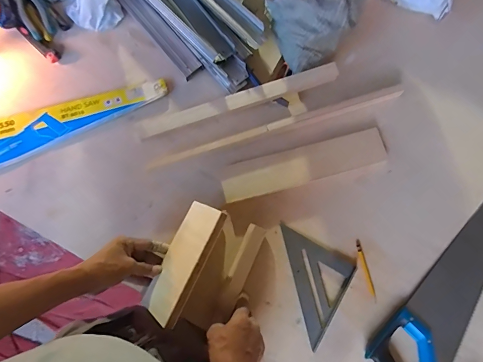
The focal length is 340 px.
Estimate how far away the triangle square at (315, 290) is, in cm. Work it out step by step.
Edges: (283, 223), (315, 351)
Physical size parallel to the image plane ~ 26.8 cm
Size in the image = sqrt((315 - 283)**2 + (351 - 223)**2) = 132 px
Depth = focal length * physical size / size in the image = 340 * 26.8 / 132 = 69.0 cm
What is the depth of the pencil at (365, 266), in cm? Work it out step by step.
Edges: (356, 239), (374, 298)
Physical size parallel to the image plane ~ 12.5 cm
Size in the image = sqrt((374 - 356)**2 + (298 - 239)**2) = 62 px
Depth = focal length * physical size / size in the image = 340 * 12.5 / 62 = 68.5 cm
